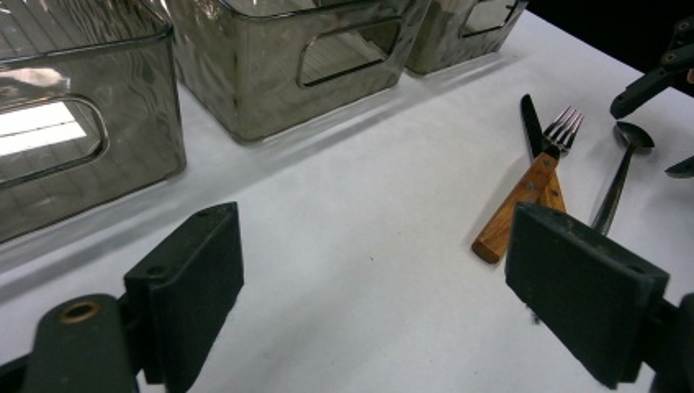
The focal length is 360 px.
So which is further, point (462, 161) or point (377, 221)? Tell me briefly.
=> It would be point (462, 161).
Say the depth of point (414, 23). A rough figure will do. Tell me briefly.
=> It's 24 cm away.
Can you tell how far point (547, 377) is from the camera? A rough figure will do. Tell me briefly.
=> It's roughly 16 cm from the lens.
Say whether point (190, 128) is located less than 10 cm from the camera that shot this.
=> no
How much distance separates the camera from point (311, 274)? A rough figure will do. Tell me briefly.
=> The camera is 17 cm from point (311, 274).
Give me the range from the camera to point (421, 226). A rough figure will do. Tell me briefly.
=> I'd say 20 cm.
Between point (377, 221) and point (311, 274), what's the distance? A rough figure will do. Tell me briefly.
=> Around 5 cm, point to point.
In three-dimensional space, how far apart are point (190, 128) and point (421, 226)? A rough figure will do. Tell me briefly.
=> Around 15 cm, point to point.
